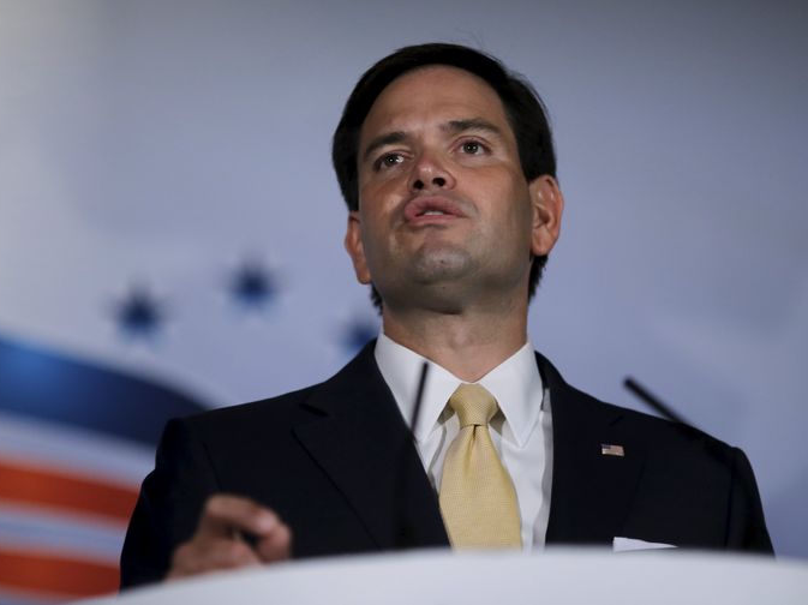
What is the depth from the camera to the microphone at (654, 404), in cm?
431.1
